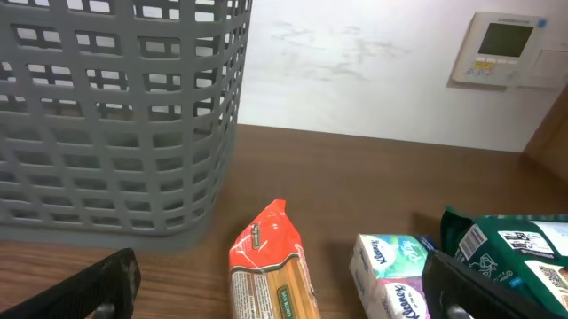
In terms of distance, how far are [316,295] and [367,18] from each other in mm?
473

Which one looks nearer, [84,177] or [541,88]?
[84,177]

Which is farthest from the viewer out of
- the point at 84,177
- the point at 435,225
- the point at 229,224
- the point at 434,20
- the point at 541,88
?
the point at 541,88

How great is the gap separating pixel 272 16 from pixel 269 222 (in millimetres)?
405

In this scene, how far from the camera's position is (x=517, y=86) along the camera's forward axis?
1.873 ft

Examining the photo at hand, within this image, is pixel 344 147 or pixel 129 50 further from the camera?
pixel 344 147

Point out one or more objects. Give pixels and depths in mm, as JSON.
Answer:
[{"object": "wall panel", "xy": [504, 49], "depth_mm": 528}]

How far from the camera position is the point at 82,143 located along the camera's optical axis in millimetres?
216

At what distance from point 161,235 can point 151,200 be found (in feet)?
0.18

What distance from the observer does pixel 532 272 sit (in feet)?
0.78

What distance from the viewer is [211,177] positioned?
0.28 m

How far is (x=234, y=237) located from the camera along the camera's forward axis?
330mm

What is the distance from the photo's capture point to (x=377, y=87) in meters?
0.58

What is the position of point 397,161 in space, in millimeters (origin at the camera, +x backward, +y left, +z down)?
(-539, -217, 6)

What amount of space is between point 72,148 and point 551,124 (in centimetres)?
82.0

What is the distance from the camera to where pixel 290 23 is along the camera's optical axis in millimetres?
526

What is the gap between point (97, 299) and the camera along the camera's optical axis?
0.07 metres

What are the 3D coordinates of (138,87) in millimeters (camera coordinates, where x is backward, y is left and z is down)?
(-182, 91, -45)
